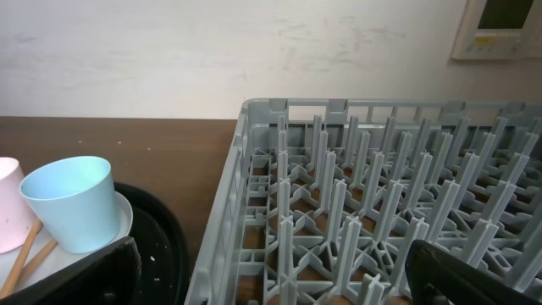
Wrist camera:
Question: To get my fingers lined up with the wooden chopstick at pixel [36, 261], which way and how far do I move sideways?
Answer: 9.2 inches left.

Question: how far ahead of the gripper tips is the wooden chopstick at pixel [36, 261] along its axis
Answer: About 5.1 inches.

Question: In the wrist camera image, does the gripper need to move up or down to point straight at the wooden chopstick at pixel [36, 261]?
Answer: Down.

